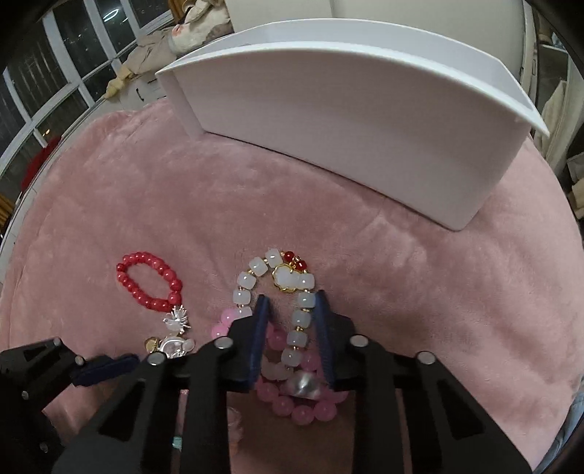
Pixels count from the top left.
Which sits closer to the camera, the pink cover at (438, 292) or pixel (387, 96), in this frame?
pixel (387, 96)

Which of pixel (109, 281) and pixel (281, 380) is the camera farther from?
pixel (109, 281)

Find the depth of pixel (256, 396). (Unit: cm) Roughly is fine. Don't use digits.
ten centimetres

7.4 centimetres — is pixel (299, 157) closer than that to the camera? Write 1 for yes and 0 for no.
0

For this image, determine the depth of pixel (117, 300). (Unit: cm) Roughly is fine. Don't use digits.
fifteen centimetres

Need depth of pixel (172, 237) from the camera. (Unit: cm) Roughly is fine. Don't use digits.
sixteen centimetres

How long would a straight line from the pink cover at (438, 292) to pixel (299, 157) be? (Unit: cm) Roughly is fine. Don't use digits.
fourteen centimetres

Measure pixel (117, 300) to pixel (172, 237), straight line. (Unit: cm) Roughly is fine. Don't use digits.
eight centimetres

